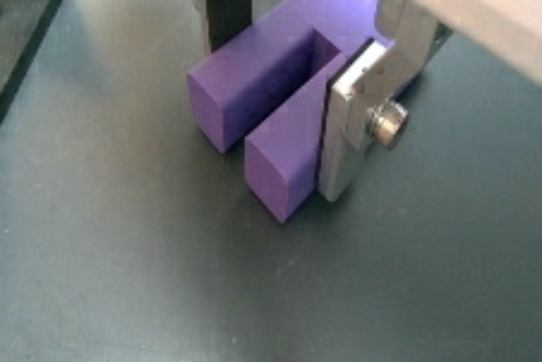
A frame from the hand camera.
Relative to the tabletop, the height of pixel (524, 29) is 83 millimeters.
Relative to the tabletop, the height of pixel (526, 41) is 82 millimeters.
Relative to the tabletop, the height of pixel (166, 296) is 0 millimeters.
